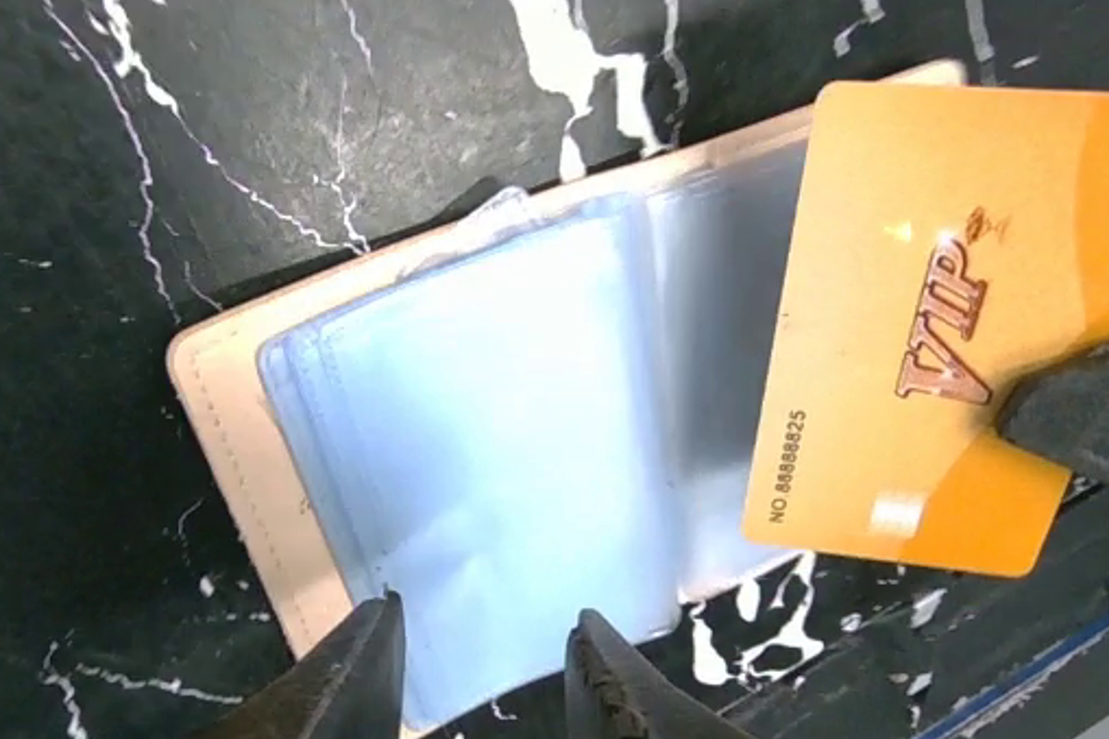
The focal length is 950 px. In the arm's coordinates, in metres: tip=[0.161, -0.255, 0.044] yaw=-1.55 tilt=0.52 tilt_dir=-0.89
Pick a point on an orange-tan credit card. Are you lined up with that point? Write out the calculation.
Orange-tan credit card: pixel (988, 197)
Spot straight below the gripper: (404, 513)
Gap right in the image ≈ 0.081 m
Gap up in the image ≈ 0.059 m
Image right, in the arm's axes = (cos(yaw), sin(yaw)) = (cos(-1.55), sin(-1.55)) = (0.021, -1.000)
Image up, in the arm's axes = (-sin(yaw), cos(yaw)) = (1.000, 0.021)
Move = gap right · image right + gap up · image up = 0.081 · (0.021, -1.000) + 0.059 · (1.000, 0.021) = (0.061, -0.080) m
Target = tip + move = (0.161, -0.255) + (0.061, -0.080) = (0.222, -0.335) m
Length of the move = √(0.061² + (-0.080)²) = 0.101 m
Lined up (within 0.02 m)? 0.101 ≥ 0.02, so no
